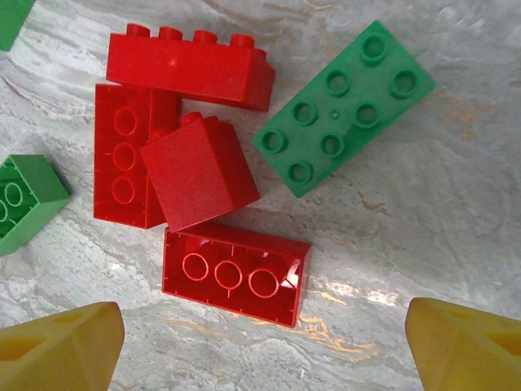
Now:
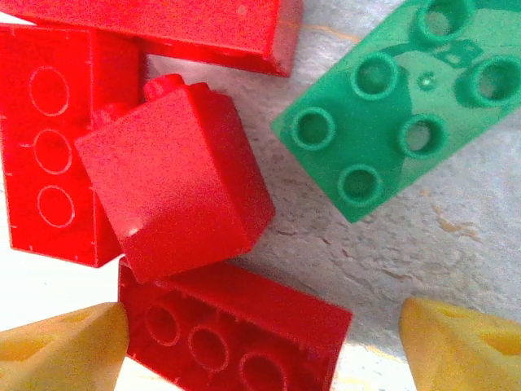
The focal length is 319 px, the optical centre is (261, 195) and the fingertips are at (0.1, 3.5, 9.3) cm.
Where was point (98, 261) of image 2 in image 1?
[147, 224]
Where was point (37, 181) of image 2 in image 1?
[113, 174]
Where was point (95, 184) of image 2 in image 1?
[149, 174]
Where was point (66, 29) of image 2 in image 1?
[138, 87]
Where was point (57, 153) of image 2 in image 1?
[126, 157]
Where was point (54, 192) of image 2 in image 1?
[122, 181]
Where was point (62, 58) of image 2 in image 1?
[134, 103]
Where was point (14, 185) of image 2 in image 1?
[99, 177]
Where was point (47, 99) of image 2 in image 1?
[123, 126]
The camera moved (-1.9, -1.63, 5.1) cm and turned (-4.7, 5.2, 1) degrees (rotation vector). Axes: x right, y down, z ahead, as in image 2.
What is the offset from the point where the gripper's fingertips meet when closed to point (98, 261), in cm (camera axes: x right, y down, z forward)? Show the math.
Same point in image 1: (147, 224)
Lens distortion: small
With the camera's turn undone = (147, 224) rotated by (4.7, -5.2, -1) degrees = (114, 201)
Disparity in y = 201 - 261 = -60 px
Pixels from centre = 201 - 195 = 6 px
Depth = (focal length × move down - pixels from centre × move ahead) / disparity = (319 × (-1.63) - 6 × 5.1) / (-60) = (-519.97 - 30.6) / (-60) = -550.57 / (-60) = 9.2 cm
Right of the camera = (x - centre x) × depth / focal length = (98 - 261) × 9.2 / 319 = -4.7 cm
Down from the camera = (y - centre y) × depth / focal length = (261 - 195) × 9.2 / 319 = 1.9 cm
From the fingertips = (right, down, depth) - fingertips = (-4.7, 1.9, 9.2) - (0.1, 3.5, 9.3) = (-4.8, -1.6, -0.1) cm
Between the fingers? maybe
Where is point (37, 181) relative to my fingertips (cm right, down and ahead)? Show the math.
Same point in image 1: (113, 174)
Lens distortion: small
With the camera's turn undone = (113, 174) rotated by (4.7, -5.2, -1) degrees = (74, 149)
Disparity in x = 74 - 37 = 37 px
Pixels from centre = 74 - 261 = -187 px
Depth = (focal length × move right - pixels from centre × move ahead) / disparity = (319 × (-1.9) - (-187) × 5.1) / 37 = (-606.1 - (-953.7)) / 37 = 347.6 / 37 = 9.4 cm
Right of the camera = (x - centre x) × depth / focal length = (37 - 261) × 9.4 / 319 = -6.6 cm
Down from the camera = (y - centre y) × depth / focal length = (181 - 195) × 9.4 / 319 = -0.4 cm
From the fingertips = (right, down, depth) - fingertips = (-6.6, -0.4, 9.4) - (0.1, 3.5, 9.3) = (-6.7, -3.9, 0.1) cm
Between the fingers? no
